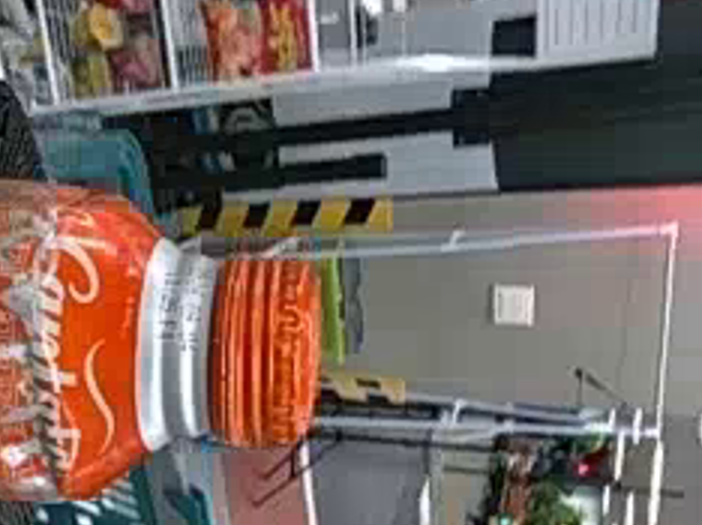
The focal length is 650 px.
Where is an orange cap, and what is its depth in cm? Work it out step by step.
Pixel: (265, 352)
Opposite edges: (265, 262), (265, 445)
Apparent size = 445 - 262 = 183 px
Physical size ~ 4.0 cm
Distance = focal length * physical size / apparent size = 650 * 4.0 / 183 = 14.2 cm
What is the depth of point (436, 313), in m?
2.189
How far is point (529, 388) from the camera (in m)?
2.142
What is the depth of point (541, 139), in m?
1.252
